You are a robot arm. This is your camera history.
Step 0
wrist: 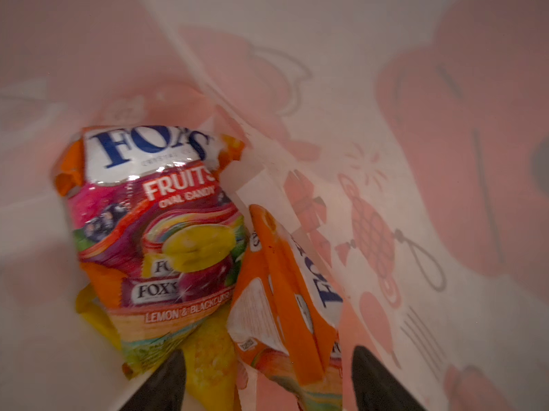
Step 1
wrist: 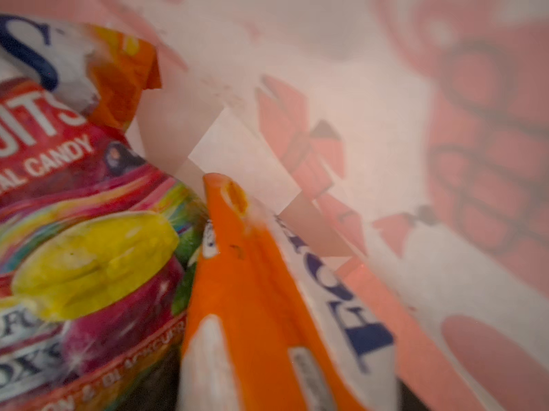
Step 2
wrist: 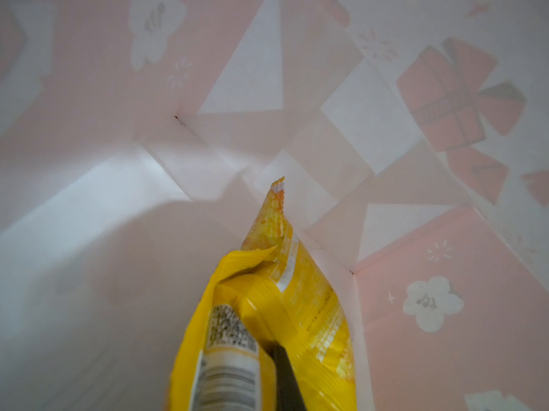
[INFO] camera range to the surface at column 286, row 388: 2.6 in
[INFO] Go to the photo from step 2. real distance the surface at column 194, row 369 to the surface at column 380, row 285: 8.5 in
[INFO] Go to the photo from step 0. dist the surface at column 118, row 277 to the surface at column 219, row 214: 2.7 in
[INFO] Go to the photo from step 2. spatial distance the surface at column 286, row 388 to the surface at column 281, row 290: 1.3 in
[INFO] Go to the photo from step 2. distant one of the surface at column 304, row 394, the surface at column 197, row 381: The surface at column 304, row 394
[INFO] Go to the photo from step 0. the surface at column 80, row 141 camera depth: 5.0 in
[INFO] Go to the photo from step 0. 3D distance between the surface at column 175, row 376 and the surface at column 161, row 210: 3.3 in
